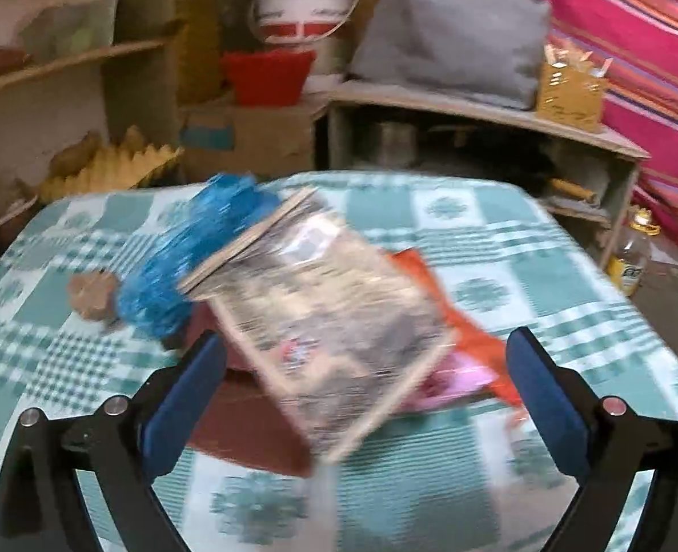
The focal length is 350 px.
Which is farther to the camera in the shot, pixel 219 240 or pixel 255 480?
pixel 219 240

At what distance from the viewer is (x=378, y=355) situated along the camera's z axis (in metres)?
0.160

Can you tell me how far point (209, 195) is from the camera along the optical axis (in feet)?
0.690

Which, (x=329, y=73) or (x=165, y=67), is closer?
(x=165, y=67)

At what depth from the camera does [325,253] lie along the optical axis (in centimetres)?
18.7

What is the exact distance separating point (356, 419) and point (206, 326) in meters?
0.097

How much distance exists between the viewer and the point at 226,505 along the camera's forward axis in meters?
0.149

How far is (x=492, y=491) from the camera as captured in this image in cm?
15.1

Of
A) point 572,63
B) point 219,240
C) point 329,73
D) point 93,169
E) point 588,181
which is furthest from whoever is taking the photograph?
point 329,73

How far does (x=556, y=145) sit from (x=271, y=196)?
0.879 metres

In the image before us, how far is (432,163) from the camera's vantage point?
87.6 cm

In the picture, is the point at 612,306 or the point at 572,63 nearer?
the point at 612,306

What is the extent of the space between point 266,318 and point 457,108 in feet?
2.155

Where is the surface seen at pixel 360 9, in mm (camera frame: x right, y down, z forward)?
(48, -761, 805)

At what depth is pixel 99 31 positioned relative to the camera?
446mm

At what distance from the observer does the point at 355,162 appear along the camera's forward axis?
865 mm

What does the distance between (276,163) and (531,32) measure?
25.25 inches

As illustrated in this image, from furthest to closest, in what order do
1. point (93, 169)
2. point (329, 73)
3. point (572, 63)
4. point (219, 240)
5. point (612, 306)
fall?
point (329, 73), point (93, 169), point (572, 63), point (612, 306), point (219, 240)

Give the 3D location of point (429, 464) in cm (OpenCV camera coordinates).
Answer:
(4.7, 10.5, 16.9)

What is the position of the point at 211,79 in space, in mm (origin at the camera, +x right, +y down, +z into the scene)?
(-357, -517, 806)

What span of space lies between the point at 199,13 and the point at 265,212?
2.763 feet

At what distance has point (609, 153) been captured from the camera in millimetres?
619

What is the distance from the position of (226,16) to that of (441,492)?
3.867 ft
